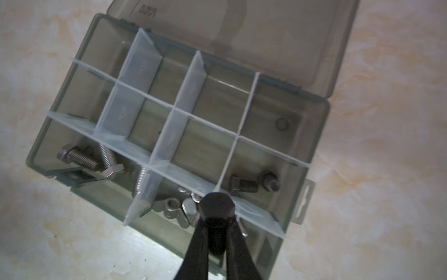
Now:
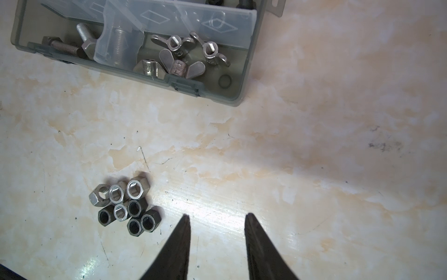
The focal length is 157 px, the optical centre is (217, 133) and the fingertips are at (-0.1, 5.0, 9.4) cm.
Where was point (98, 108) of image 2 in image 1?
[106, 223]
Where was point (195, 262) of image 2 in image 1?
out of view
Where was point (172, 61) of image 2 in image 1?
[193, 211]
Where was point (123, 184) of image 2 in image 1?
out of view
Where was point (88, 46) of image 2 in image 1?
[112, 173]
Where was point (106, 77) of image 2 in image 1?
[120, 192]
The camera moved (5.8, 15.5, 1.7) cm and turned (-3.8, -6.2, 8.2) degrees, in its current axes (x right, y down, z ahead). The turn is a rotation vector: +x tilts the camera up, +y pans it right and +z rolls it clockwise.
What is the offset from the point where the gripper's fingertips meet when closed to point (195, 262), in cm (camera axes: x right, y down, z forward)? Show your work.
Match in image 1: out of view, so can't triangulate
Depth by eye ≈ 18.9 cm
Right of the camera ≈ -2.7 cm
Down from the camera ≈ 14.6 cm
From the fingertips = (right, down, depth) - fingertips = (-2.7, 14.6, 18.9) - (-0.1, 5.0, 9.4) = (-2.6, 9.6, 9.5) cm
Would closing now pinch that exact spot? no
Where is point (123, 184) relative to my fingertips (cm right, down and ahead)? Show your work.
Match in image 1: out of view, so can't triangulate
Depth by eye ≈ 20.5 cm
Right of the camera ≈ -12.4 cm
Down from the camera ≈ 6.3 cm
From the fingertips = (right, down, depth) - fingertips = (-12.4, 6.3, 20.5) - (-0.1, 5.0, 9.4) = (-12.3, 1.3, 11.1) cm
Would closing now pinch that exact spot? no
